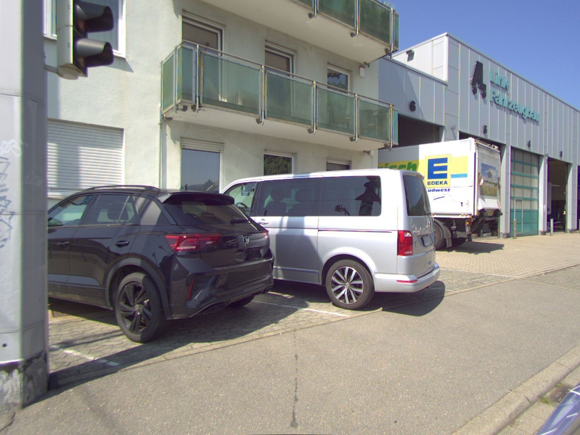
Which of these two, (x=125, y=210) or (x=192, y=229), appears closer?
(x=192, y=229)

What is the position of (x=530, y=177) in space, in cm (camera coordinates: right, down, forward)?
(1400, -227, 2083)

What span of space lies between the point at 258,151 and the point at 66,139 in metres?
4.17

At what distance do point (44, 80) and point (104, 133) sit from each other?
4940 millimetres

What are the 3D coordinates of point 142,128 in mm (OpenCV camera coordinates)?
(-3067, -1774, 7481)

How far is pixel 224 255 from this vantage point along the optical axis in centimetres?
364

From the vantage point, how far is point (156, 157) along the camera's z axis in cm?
769

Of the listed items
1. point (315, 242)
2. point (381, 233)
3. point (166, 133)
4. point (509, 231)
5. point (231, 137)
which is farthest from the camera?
point (509, 231)

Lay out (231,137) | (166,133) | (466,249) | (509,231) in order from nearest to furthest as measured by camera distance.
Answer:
(166,133), (231,137), (466,249), (509,231)

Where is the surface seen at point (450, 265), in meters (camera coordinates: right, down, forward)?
(4.18, 1.19, 9.38)

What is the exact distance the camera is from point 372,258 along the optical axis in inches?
189

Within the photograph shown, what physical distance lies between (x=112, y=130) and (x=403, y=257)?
6.08m

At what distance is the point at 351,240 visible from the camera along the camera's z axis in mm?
4952

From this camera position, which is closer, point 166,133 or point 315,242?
point 315,242

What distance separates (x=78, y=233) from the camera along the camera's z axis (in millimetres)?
4049

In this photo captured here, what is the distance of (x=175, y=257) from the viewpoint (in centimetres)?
344

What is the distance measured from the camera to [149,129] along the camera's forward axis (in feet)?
24.9

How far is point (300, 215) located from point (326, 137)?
16.1ft

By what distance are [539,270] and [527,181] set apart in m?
14.4

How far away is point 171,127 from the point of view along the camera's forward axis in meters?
7.84

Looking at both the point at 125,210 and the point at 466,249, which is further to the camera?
the point at 466,249

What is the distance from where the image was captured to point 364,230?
4.89 m

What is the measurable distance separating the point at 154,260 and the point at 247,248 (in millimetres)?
992
